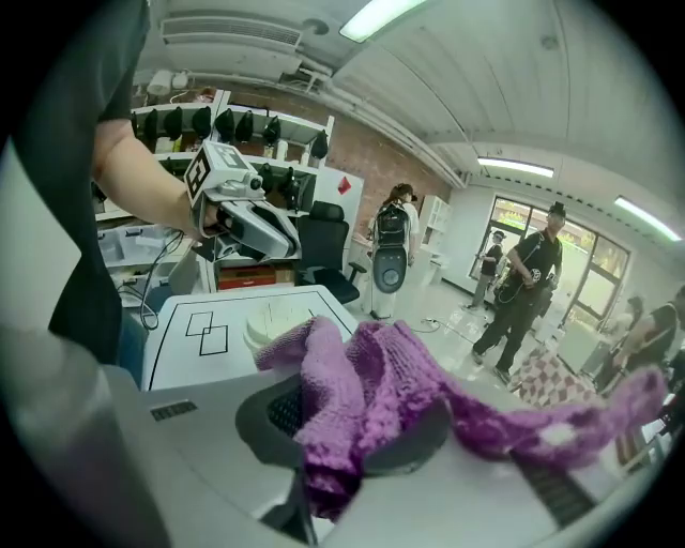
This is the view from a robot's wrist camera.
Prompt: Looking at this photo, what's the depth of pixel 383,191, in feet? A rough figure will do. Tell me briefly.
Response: From where the picture was taken, pixel 383,191 is about 9 ft away.

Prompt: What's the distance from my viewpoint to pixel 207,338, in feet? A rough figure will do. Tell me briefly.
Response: The distance between the lens and pixel 207,338 is 1 ft.

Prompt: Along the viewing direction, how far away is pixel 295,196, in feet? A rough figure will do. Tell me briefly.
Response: In this image, the depth of pixel 295,196 is roughly 5 ft.

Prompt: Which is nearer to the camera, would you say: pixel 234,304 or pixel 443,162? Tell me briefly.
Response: Comparing pixel 234,304 and pixel 443,162, the smaller distance from the camera belongs to pixel 234,304.

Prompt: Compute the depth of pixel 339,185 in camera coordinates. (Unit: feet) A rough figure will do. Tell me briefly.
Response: In this image, the depth of pixel 339,185 is roughly 6 ft.

